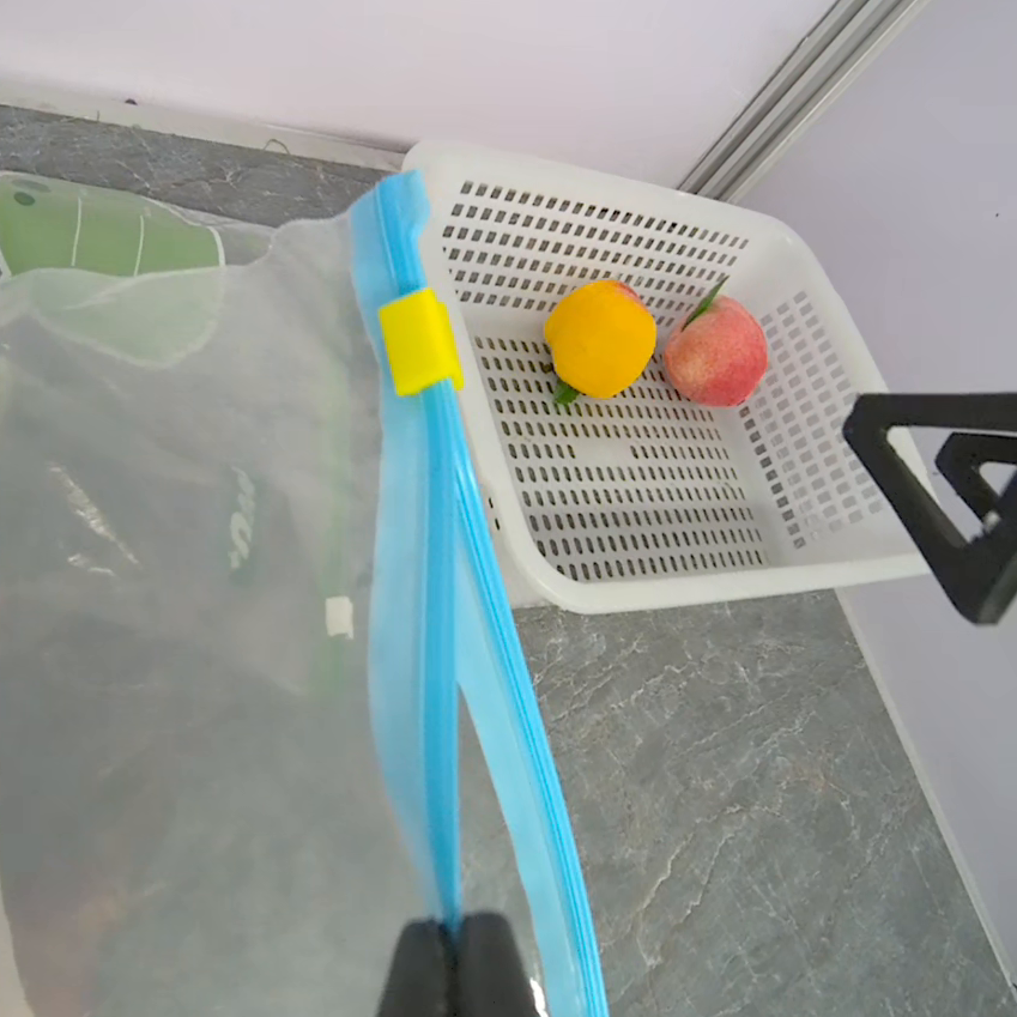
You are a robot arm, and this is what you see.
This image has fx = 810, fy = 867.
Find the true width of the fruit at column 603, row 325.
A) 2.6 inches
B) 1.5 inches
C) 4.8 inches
A
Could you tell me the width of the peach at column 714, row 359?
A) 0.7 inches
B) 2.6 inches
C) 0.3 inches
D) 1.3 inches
B
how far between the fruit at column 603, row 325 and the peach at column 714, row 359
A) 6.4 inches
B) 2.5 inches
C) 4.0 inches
C
